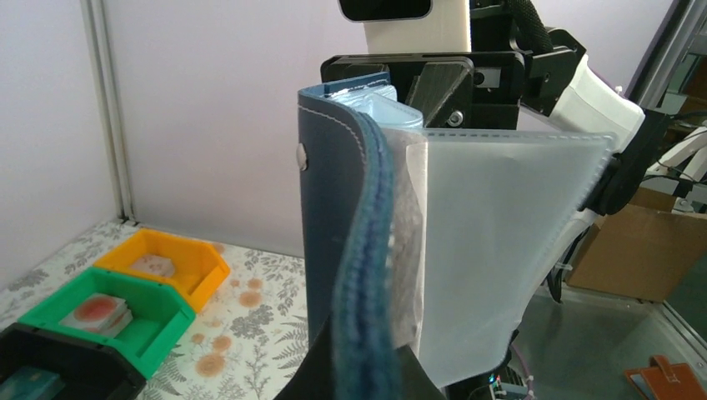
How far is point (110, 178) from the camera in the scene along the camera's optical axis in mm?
804

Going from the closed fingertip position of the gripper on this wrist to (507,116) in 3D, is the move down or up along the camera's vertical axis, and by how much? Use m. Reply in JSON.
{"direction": "up", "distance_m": 0.075}

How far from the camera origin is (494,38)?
236 mm

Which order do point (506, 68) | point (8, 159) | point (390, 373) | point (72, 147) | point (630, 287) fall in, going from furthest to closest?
point (630, 287)
point (72, 147)
point (8, 159)
point (506, 68)
point (390, 373)

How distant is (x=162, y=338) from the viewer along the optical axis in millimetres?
519

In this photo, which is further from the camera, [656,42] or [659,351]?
[659,351]

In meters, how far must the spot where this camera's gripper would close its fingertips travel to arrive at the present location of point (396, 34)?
0.137

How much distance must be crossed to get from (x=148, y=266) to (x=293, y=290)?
267mm

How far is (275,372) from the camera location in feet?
1.792

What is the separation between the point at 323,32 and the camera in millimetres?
657

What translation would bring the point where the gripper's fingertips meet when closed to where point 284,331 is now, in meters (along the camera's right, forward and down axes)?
(-0.122, 0.522, 0.192)

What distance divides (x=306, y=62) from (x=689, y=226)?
855mm

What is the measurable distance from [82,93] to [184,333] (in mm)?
500

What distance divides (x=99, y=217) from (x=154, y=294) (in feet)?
1.178

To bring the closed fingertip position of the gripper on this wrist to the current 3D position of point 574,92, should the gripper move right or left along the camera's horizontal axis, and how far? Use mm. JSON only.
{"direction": "right", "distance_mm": 193}

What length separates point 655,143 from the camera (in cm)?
39.0

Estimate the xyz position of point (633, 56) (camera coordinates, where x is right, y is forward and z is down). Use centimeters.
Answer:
(49.1, 62.9, -25.2)

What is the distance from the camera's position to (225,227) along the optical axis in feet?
2.849

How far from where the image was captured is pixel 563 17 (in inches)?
24.13

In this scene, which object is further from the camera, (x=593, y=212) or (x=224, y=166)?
(x=224, y=166)

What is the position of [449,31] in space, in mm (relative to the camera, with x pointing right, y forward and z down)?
(43, 161, -75)

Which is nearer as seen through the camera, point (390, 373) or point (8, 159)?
point (390, 373)

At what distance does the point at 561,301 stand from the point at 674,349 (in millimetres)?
210

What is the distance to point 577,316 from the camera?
0.758 meters

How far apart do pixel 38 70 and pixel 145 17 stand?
7.87 inches

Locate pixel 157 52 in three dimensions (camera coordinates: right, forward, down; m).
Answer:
(-0.388, 0.701, -0.287)

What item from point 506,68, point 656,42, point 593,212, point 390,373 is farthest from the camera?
point 656,42
